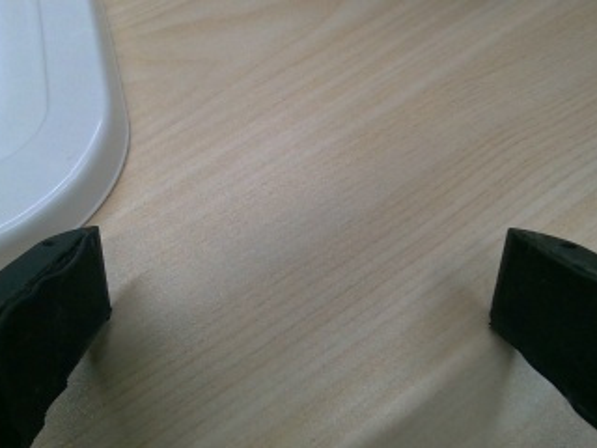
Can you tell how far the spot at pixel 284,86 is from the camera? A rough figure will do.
0.13m.

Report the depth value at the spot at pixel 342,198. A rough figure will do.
I'd say 0.11m.

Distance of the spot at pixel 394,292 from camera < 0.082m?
No.

